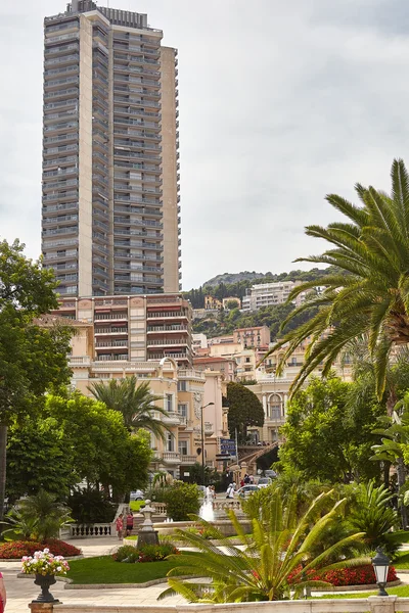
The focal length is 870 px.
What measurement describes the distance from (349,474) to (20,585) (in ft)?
77.6

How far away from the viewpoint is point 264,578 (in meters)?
15.1

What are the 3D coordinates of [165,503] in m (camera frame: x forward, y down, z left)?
(42.38, 9.63, 1.93)

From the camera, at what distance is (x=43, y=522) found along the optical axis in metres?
28.1

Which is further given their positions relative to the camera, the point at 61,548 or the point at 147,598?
the point at 61,548

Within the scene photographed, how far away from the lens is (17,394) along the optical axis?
27.6m

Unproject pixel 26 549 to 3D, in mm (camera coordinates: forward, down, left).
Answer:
(27625, 7743, 5689)

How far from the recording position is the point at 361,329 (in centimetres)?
2216

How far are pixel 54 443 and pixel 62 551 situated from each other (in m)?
13.8

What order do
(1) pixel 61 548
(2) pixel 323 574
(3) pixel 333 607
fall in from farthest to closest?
(1) pixel 61 548 > (2) pixel 323 574 > (3) pixel 333 607

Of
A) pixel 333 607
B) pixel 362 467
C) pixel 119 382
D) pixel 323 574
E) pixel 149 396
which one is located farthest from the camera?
pixel 119 382

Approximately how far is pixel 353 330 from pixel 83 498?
83.6 ft

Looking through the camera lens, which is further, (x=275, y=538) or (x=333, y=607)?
(x=275, y=538)

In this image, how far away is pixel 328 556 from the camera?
65.7 ft

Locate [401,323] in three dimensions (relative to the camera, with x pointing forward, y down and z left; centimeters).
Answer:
(2191, 43, -498)

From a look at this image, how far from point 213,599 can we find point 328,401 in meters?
28.0

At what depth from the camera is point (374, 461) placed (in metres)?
38.9

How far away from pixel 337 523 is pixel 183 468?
58.5m

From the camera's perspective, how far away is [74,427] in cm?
4491

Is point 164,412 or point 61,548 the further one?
point 164,412

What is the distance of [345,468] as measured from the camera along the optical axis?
4062cm

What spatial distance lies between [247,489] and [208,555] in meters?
39.5

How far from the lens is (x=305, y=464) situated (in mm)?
40875
